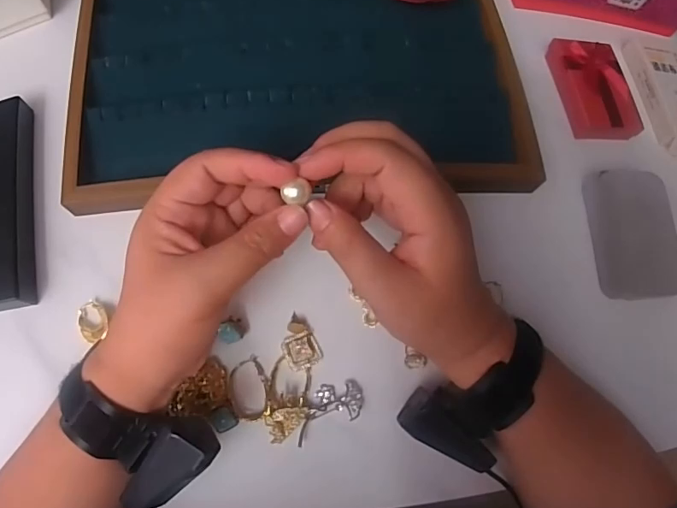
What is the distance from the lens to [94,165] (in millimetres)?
354

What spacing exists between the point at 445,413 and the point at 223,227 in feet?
0.579

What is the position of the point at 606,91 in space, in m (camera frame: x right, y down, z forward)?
(0.238, -0.145, 0.403)

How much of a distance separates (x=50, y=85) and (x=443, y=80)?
1.082 feet

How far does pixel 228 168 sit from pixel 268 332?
0.449ft

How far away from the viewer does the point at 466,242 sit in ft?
0.904

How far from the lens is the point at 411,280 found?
0.864 feet

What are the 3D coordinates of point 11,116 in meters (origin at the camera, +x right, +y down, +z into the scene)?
(-0.253, -0.119, 0.350)

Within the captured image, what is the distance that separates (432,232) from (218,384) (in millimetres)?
175

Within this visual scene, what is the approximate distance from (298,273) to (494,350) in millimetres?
148

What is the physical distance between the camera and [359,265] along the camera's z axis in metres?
0.263

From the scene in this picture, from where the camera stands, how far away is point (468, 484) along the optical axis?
0.357m

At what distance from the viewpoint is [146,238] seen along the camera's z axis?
258 millimetres

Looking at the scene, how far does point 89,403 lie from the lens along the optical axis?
0.825 ft

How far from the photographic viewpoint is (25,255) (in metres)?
0.343

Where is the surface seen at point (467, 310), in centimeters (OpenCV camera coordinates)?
(7.0, 2.9, 27.5)

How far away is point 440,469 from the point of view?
347 millimetres
